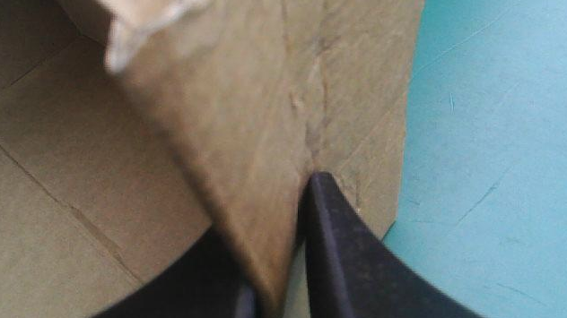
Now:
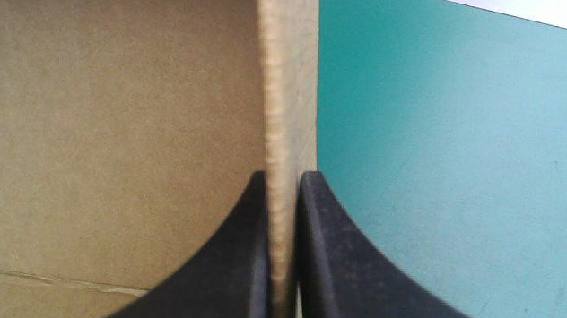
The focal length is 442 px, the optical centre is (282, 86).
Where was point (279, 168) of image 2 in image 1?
moved
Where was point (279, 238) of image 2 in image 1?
moved
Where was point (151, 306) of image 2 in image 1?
on the gripper
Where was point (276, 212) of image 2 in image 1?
moved
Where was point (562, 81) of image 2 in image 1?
out of view
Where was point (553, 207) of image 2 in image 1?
out of view
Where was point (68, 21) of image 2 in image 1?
out of view
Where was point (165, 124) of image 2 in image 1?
out of view
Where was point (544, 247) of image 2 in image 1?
out of view
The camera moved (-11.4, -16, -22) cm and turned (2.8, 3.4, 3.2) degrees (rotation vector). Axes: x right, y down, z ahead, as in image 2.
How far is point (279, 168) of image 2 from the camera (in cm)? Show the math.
Match in image 1: it moved, so can't triangulate
Depth ≈ 9.4 cm
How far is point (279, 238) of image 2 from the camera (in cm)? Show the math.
Match in image 1: it moved, so can't triangulate
Depth ≈ 9.4 cm
